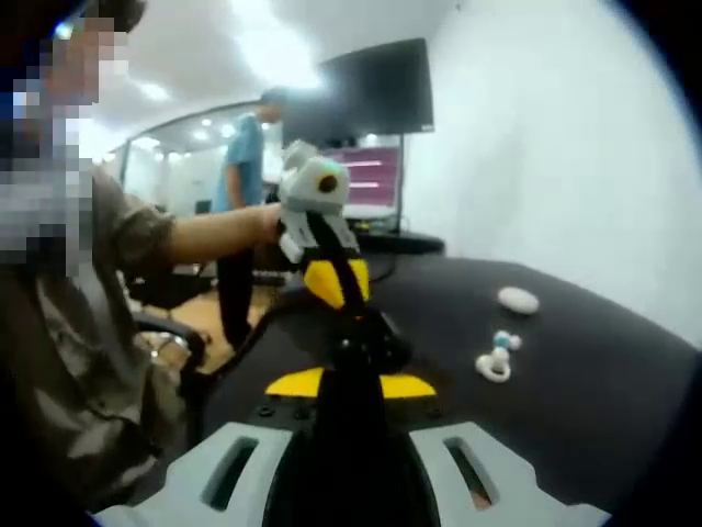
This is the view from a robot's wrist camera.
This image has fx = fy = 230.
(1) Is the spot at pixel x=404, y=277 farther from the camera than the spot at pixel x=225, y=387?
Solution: yes
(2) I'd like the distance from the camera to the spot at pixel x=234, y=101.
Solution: As far as I can tell, the spot at pixel x=234, y=101 is 228.2 cm from the camera.
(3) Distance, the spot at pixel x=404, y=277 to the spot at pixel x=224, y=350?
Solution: The spot at pixel x=404, y=277 and the spot at pixel x=224, y=350 sit about 143.1 cm from each other.
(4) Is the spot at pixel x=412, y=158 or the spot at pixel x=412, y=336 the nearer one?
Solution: Of the two, the spot at pixel x=412, y=158 and the spot at pixel x=412, y=336, the one nearest the camera is the spot at pixel x=412, y=336.
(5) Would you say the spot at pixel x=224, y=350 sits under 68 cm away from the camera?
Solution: no
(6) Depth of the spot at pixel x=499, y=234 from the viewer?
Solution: The range from the camera to the spot at pixel x=499, y=234 is 80.9 cm.
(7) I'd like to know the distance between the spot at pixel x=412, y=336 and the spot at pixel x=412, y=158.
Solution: The vector from the spot at pixel x=412, y=336 to the spot at pixel x=412, y=158 has a length of 206.5 cm.
